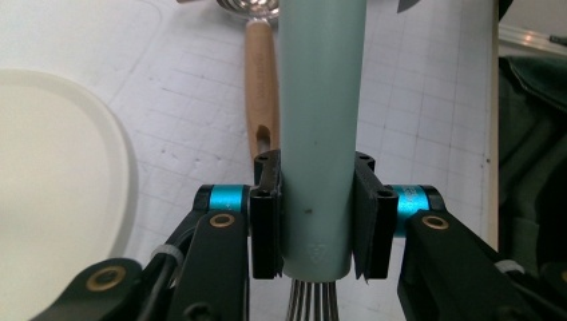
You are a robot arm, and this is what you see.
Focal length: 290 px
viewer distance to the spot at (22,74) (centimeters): 21
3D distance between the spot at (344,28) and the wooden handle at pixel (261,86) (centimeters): 13
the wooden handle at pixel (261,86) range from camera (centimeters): 20
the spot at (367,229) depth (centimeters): 8
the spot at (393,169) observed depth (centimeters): 20
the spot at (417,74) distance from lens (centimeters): 23
